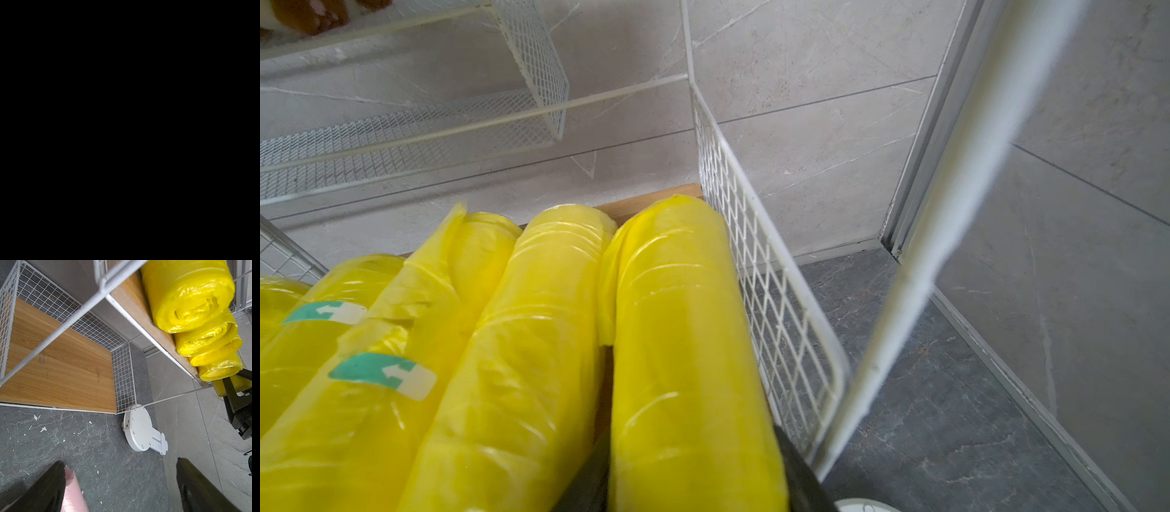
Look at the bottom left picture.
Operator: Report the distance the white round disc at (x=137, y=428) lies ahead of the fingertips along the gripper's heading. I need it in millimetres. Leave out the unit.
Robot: 261
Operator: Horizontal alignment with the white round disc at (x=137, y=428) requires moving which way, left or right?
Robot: right
